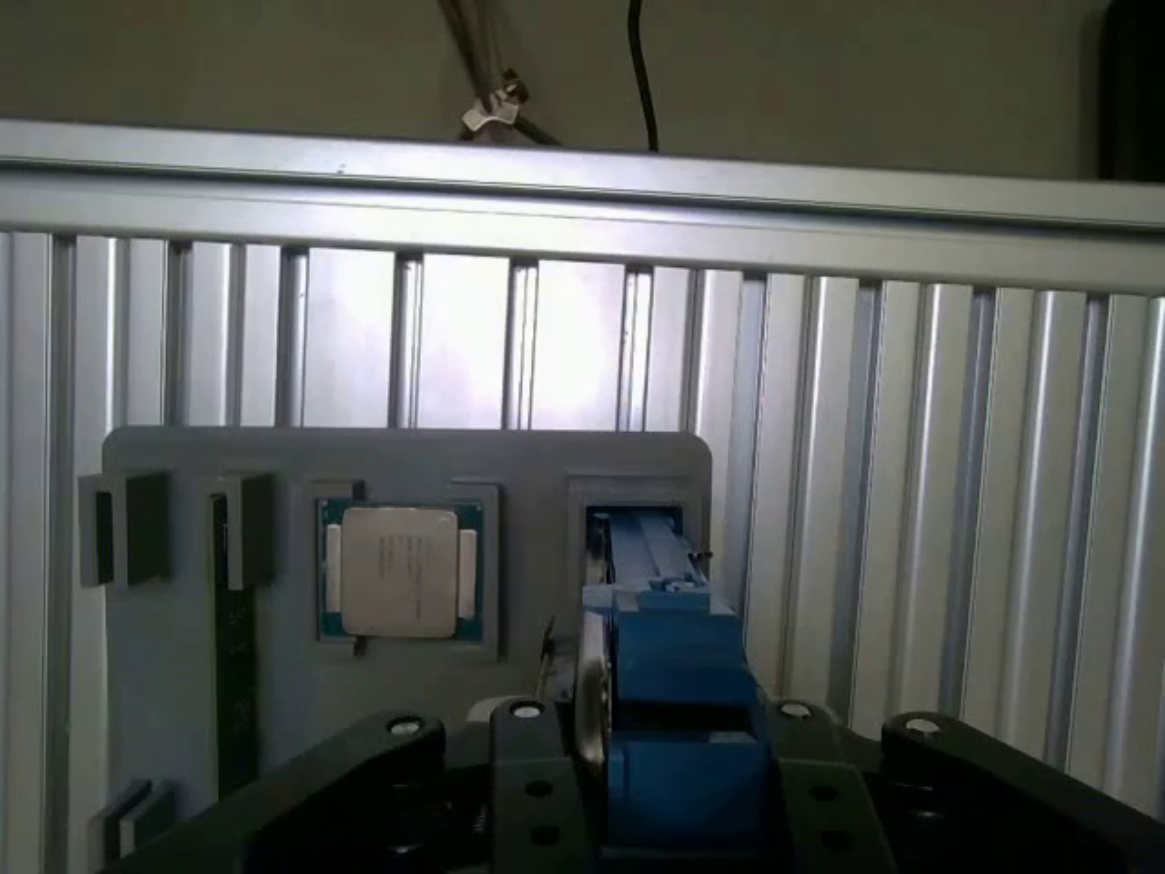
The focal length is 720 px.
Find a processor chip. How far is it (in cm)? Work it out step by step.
Location: (397, 550)
Endpoints: (398, 507), (398, 636)
Size in pixels = 636 − 507 = 129 px
Real size ≈ 4.2 cm
Depth = focal length × real size ÷ size in pixels = 720 × 4.2 ÷ 129 = 23.4 cm
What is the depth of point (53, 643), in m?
0.25
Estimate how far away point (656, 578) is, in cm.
13.7
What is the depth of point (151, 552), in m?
0.23
